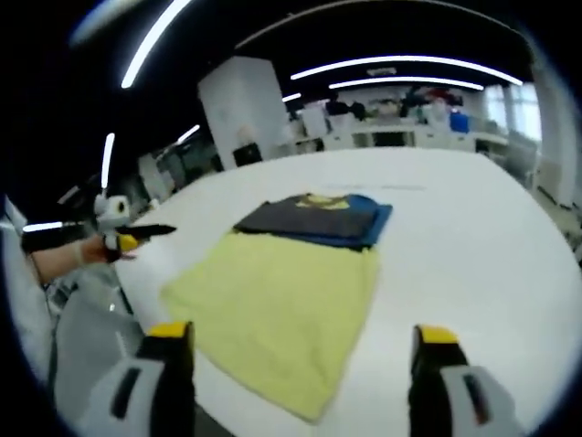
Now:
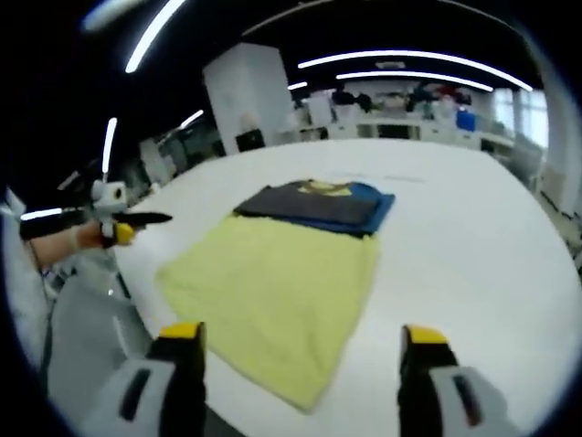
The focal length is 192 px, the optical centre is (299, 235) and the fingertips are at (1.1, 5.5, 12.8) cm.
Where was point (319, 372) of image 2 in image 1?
[324, 384]
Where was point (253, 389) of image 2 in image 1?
[257, 402]
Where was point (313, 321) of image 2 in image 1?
[315, 335]
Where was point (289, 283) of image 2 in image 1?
[290, 299]
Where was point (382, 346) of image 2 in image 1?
[385, 356]
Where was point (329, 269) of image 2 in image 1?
[330, 283]
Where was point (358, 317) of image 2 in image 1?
[360, 331]
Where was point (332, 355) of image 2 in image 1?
[335, 367]
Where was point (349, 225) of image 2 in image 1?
[348, 238]
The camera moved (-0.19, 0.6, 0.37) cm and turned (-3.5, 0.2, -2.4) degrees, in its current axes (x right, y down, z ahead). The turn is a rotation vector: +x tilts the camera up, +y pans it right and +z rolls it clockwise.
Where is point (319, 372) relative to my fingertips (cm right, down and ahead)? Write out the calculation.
Same point in image 1: (324, 384)
Lens distortion: too large to triangulate
Depth by eye ≈ 14.3 cm
Right of the camera ≈ 1.8 cm
Down from the camera ≈ 12.5 cm
From the fingertips = (right, down, depth) - fingertips = (1.8, 12.5, 14.3) - (1.1, 5.5, 12.8) = (0.7, 7.0, 1.5) cm
Would the fingertips close on that exact spot? no
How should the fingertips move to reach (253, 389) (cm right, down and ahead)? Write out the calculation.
Same point in image 1: (257, 402)
Lens distortion: too large to triangulate
Depth by eye ≈ 13.7 cm
Right of the camera ≈ -4.5 cm
Down from the camera ≈ 14.9 cm
From the fingertips = (right, down, depth) - fingertips = (-4.5, 14.9, 13.7) - (1.1, 5.5, 12.8) = (-5.6, 9.4, 0.9) cm
Would the fingertips close on that exact spot? no
